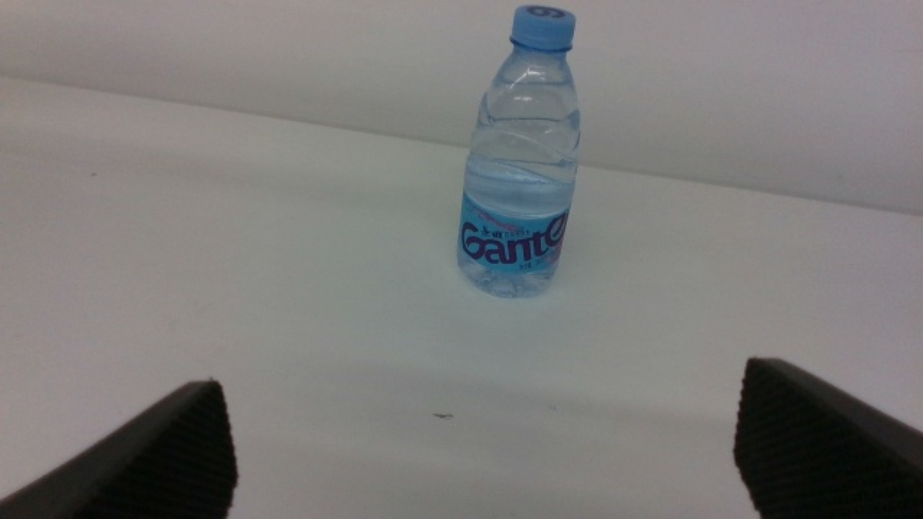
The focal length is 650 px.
Need the left-right offset of the blue cap wrt the fingertips. A rough figure will do. Answer: 3 cm right
Straight-line distance, gripper fingertips to the bottle? A rough figure will do. Answer: approx. 24 cm
I'd like the distance from the camera to the blue cap. A rough figure will do. Answer: approx. 30 cm
